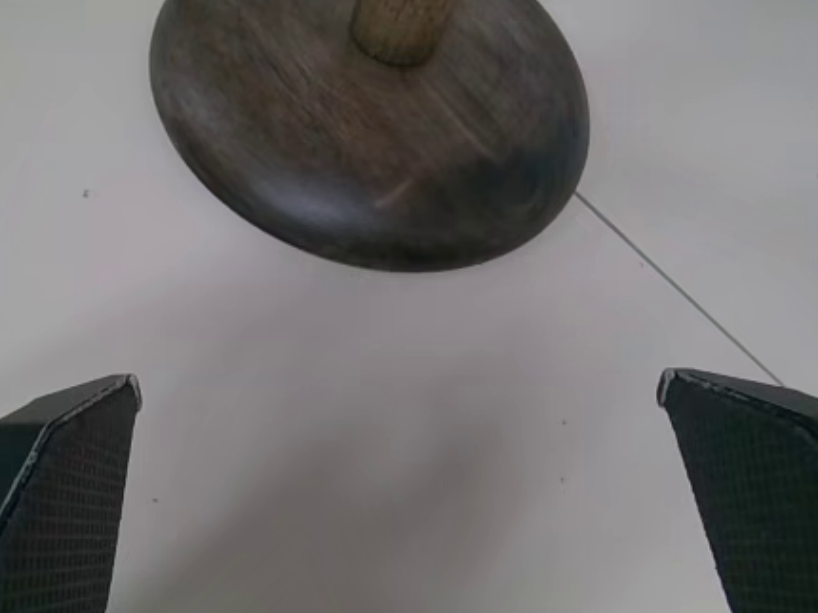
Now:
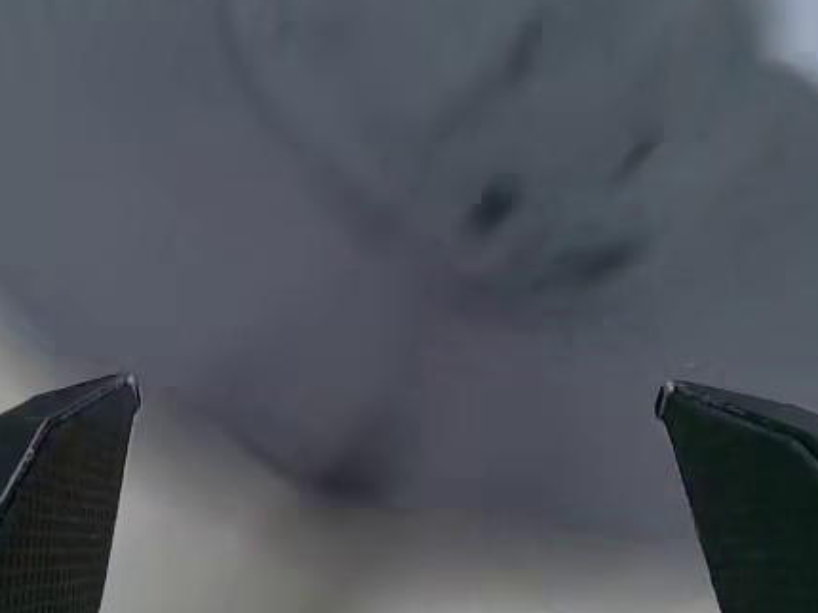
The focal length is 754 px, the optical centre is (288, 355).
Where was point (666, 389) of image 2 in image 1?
on the gripper
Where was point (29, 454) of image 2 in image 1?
on the gripper
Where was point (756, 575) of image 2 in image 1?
on the gripper
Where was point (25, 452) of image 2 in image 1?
on the gripper
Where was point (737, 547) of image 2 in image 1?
on the gripper
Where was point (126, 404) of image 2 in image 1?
on the gripper
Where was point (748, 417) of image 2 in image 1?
on the gripper
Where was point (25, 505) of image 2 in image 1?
on the gripper
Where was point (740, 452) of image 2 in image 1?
on the gripper
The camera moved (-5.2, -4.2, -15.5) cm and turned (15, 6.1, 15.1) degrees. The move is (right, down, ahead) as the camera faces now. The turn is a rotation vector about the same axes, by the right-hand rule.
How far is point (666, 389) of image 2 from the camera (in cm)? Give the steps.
Same point in image 1: it moves with the camera, so can't triangulate
Depth by eye ≈ 10.2 cm
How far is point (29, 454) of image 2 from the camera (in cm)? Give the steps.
Same point in image 1: it moves with the camera, so can't triangulate
Depth by eye ≈ 7.2 cm
